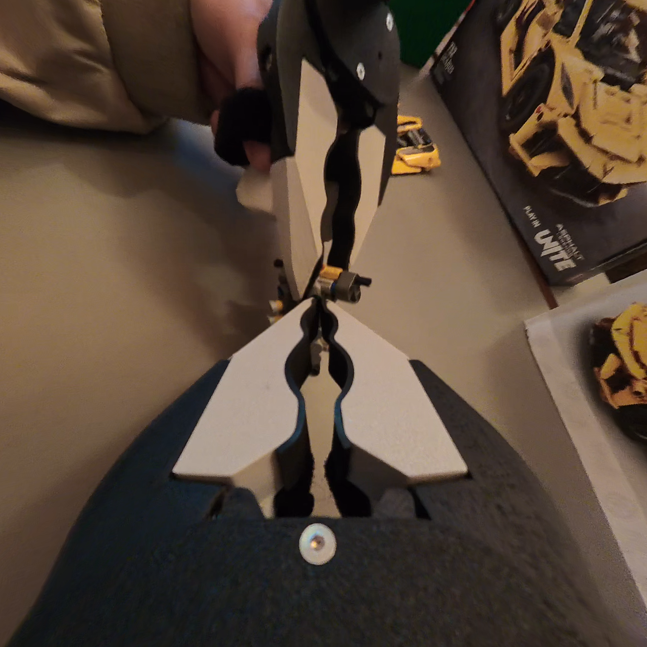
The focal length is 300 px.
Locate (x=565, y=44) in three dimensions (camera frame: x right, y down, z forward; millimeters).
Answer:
(261, -297, 339)

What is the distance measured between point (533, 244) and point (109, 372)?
45.0cm

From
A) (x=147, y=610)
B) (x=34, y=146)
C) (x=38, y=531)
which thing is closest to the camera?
(x=147, y=610)

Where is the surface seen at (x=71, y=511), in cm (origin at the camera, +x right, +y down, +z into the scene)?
(-11.2, 8.5, 13.2)

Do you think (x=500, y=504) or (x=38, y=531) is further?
(x=38, y=531)

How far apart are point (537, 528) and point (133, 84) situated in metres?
0.283

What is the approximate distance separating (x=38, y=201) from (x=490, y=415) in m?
0.349

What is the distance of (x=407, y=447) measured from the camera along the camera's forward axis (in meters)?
0.068

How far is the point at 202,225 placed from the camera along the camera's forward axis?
0.220m

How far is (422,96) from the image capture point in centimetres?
45.2

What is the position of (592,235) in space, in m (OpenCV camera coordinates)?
(0.290, -0.092, 0.331)

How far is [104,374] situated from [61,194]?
4.69 inches

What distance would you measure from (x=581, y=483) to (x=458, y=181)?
0.349m

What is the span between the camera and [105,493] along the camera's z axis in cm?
5.9

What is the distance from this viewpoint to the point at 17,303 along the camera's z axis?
0.157 meters

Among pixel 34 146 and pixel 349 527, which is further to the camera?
pixel 34 146

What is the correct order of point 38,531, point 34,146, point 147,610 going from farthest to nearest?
point 34,146, point 38,531, point 147,610

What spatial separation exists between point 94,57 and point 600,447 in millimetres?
460

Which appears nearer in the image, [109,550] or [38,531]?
[109,550]

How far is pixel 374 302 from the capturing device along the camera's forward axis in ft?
0.833

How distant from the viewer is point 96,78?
0.618ft

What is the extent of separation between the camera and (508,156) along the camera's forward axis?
0.397m

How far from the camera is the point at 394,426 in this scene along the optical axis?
0.073 metres
